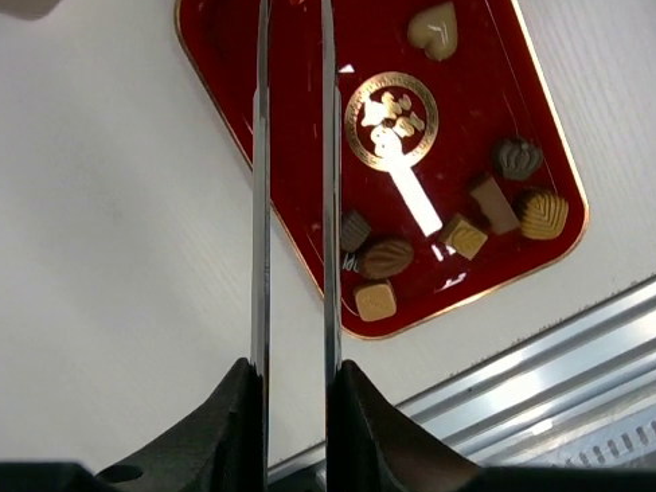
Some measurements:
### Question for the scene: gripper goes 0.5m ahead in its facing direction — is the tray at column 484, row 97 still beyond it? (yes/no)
no

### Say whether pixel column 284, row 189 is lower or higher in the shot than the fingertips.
higher

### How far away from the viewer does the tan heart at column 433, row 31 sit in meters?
0.285

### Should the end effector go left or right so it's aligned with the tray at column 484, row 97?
right

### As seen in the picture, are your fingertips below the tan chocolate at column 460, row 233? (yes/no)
yes

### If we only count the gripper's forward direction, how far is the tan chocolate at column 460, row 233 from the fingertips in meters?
0.156

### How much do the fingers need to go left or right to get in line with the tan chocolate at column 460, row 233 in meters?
0.097 right

